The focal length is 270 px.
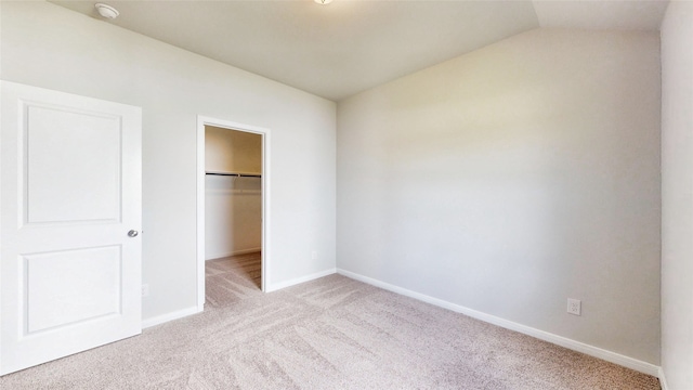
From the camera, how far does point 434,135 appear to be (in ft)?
9.76

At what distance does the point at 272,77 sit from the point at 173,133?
4.32 ft

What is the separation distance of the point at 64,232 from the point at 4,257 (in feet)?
1.01

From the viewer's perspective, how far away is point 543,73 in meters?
2.24

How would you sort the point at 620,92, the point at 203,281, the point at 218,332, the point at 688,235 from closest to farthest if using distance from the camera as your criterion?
the point at 688,235 < the point at 620,92 < the point at 218,332 < the point at 203,281

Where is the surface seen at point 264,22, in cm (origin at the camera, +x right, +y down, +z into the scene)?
(-67, -142, 222)

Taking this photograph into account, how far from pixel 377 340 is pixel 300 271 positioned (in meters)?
1.71

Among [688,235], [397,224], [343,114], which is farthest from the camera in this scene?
[343,114]

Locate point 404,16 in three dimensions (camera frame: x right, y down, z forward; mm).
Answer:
(456, -1402, 2133)

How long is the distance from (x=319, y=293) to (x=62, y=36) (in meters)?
3.28

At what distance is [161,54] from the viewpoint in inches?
100

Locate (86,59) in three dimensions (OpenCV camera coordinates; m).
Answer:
(-2.09, -1.09, 2.18)

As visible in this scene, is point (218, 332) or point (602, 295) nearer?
point (602, 295)

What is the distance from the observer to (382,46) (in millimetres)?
2561

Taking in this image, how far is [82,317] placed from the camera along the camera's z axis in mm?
2080

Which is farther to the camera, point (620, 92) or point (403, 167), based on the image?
point (403, 167)

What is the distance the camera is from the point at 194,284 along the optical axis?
276 centimetres

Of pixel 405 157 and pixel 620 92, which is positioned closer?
pixel 620 92

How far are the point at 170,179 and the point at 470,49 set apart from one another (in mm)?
3145

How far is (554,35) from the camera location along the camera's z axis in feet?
7.13

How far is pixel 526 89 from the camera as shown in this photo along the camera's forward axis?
2332 millimetres

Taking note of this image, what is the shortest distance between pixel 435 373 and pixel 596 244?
152 cm

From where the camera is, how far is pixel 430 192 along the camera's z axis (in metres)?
3.03
